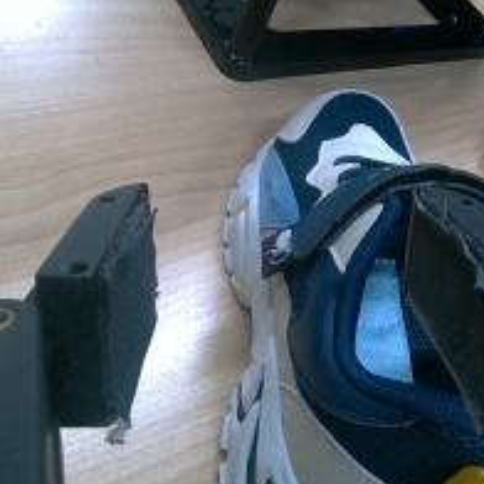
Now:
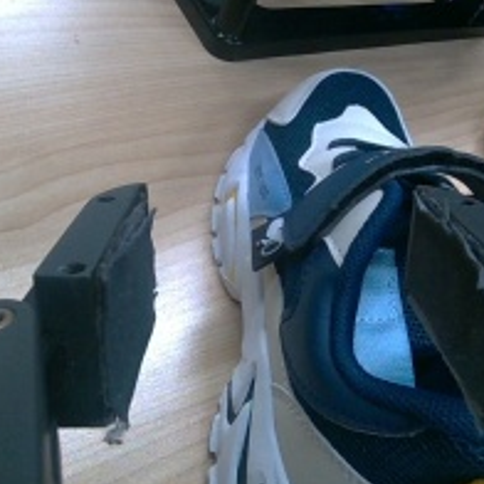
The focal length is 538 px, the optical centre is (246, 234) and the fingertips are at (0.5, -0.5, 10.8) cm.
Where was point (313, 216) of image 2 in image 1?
[319, 228]
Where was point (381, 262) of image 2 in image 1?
[383, 272]
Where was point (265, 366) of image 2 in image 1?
[273, 368]
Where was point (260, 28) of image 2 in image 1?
[271, 50]
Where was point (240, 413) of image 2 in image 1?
[250, 412]
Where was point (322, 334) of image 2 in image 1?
[326, 336]
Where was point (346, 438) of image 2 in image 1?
[347, 430]
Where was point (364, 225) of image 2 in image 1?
[365, 236]
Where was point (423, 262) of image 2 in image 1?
[421, 263]
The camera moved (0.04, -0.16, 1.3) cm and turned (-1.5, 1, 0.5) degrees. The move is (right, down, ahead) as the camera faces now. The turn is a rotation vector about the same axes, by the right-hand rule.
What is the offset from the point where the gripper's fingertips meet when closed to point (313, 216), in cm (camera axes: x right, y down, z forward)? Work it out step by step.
In image 1: (319, 228)
Lens distortion: small
Without the rotation = (319, 228) rotated by (1.5, -1, -0.5) degrees = (309, 213)
Parallax in x = 309 − 313 = -4 px, too small to triangulate
Estimated depth ≈ 15.9 cm
Right of the camera = (x − centre x) × depth / focal length = (313 − 246) × 15.9 / 538 = 2.0 cm
Down from the camera = (y − centre y) × depth / focal length = (216 − 234) × 15.9 / 538 = -0.5 cm
From the fingertips = (right, down, depth) − fingertips = (2.0, -0.5, 15.9) − (0.5, -0.5, 10.8) = (1.5, 0.0, 5.1) cm
If I closed now, would that point be between the fingertips? no
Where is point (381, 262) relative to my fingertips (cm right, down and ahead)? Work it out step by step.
In image 1: (383, 272)
Lens distortion: small
Without the rotation = (383, 272) rotated by (1.5, -1, -0.5) degrees = (373, 257)
Parallax in x = 373 − 381 = -8 px, too small to triangulate
Estimated depth ≈ 18.4 cm
Right of the camera = (x − centre x) × depth / focal length = (381 − 246) × 18.4 / 538 = 4.6 cm
Down from the camera = (y − centre y) × depth / focal length = (262 − 234) × 18.4 / 538 = 1.0 cm
From the fingertips = (right, down, depth) − fingertips = (4.6, 1.0, 18.4) − (0.5, -0.5, 10.8) = (4.1, 1.5, 7.6) cm
If I closed now, would that point be between the fingertips? no
